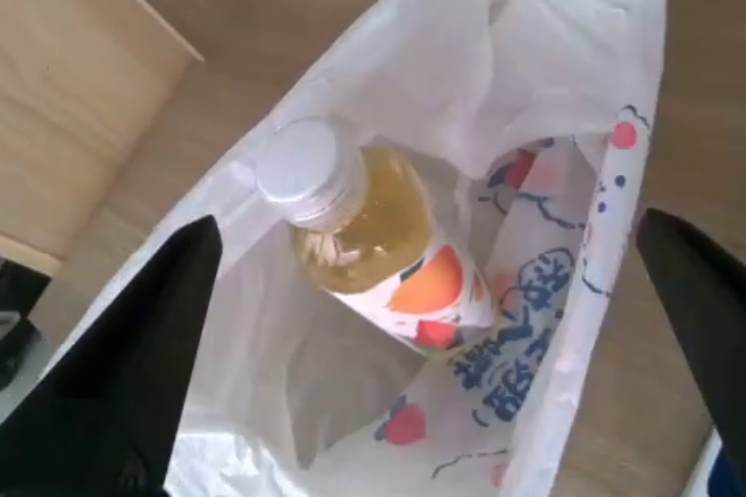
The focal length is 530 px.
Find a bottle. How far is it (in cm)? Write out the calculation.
Location: (377, 254)
Edges: (311, 278), (428, 202)
Size in the image = sqrt((428 - 311)^2 + (278 - 202)^2) = 140 px
Actual size: about 6.0 cm
Depth = focal length * actual size / size in the image = 530 * 6.0 / 140 = 22.7 cm
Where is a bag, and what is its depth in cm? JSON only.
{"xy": [345, 437], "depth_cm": 31.6}
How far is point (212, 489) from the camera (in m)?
0.25
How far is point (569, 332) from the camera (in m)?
0.22
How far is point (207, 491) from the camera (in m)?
0.26
